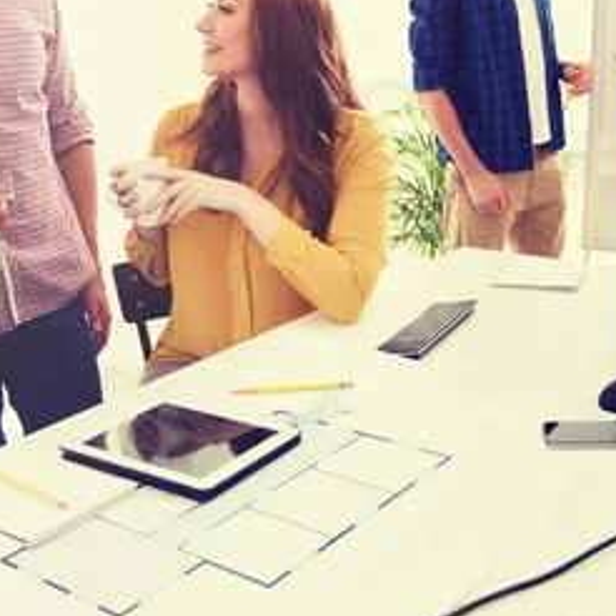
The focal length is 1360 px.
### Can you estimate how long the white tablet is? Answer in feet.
About 0.8 feet, I think.

